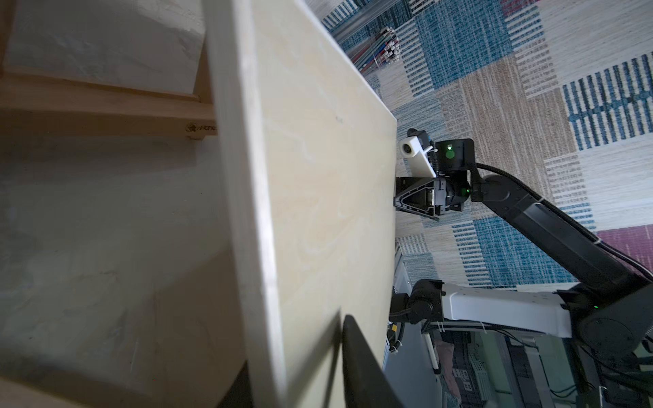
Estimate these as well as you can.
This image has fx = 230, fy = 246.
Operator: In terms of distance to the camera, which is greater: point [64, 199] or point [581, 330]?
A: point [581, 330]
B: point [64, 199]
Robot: A
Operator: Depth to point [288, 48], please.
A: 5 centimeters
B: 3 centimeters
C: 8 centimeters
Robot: A
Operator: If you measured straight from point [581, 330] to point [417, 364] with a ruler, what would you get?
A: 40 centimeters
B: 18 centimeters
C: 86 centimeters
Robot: A
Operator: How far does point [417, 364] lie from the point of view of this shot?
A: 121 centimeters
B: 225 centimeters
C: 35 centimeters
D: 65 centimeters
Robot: D
